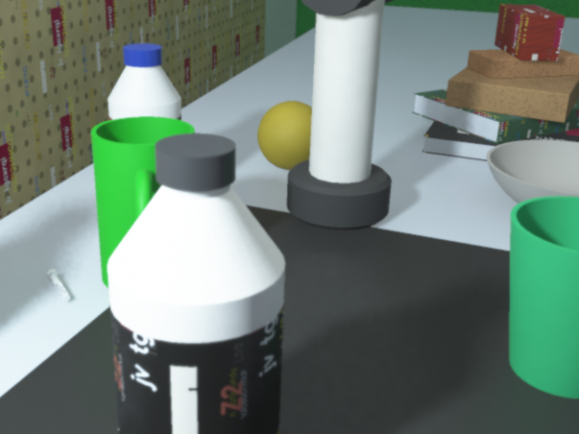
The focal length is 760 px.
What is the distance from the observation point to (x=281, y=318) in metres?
0.304

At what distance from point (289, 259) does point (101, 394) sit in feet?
0.642

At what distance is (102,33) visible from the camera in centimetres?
119.1

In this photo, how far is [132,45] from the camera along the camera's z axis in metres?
0.603

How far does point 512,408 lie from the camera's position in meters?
0.402

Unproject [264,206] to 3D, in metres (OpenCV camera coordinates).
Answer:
(-0.022, -0.009, 0.655)

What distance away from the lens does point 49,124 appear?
1.081m

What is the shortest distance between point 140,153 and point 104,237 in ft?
0.227

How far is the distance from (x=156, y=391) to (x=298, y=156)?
447mm

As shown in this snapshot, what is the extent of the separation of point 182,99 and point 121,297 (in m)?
1.297

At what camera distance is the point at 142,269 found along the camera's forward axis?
10.87 inches

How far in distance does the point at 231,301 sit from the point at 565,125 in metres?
0.660

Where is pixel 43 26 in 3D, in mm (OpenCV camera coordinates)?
(-337, -261, 1035)

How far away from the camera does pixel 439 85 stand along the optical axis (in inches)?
43.37

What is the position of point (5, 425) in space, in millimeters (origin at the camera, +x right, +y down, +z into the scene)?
(-141, 104, 373)

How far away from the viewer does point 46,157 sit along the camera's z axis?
108.5 cm

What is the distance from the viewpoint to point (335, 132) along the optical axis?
59.3 cm

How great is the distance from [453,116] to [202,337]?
61.8 centimetres
